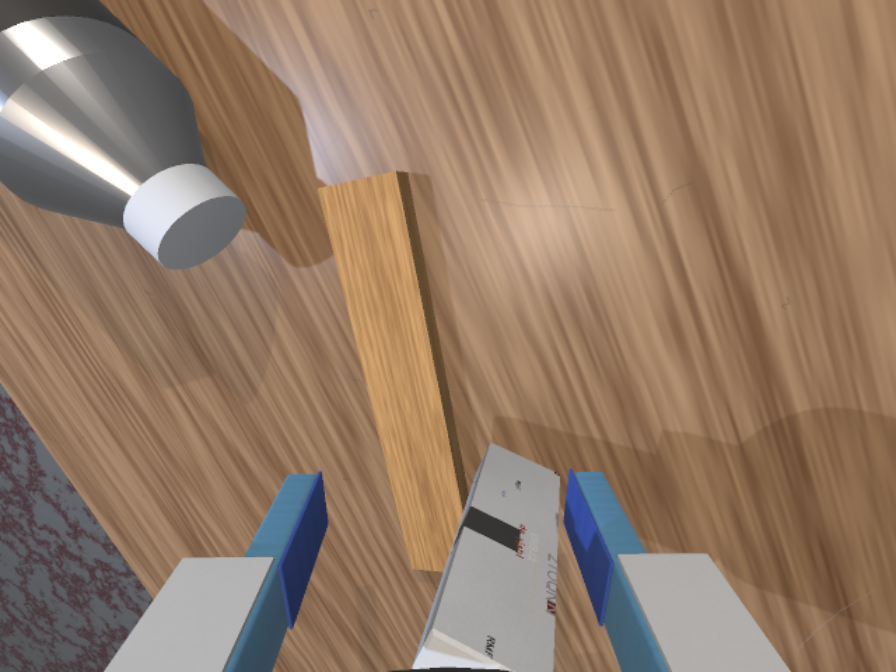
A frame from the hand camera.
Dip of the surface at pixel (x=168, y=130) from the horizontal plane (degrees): 86°
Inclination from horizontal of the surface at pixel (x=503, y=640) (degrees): 90°
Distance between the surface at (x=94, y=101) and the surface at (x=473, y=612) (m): 0.155 meters
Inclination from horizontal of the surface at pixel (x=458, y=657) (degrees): 1°
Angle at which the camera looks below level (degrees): 66°
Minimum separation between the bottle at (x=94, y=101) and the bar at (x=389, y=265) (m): 0.023 meters
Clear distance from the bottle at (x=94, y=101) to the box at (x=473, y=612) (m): 0.115 meters
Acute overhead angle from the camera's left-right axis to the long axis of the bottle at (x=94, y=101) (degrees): 42°
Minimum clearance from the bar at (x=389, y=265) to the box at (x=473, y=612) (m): 0.005 meters
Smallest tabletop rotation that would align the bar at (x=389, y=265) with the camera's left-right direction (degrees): 80°
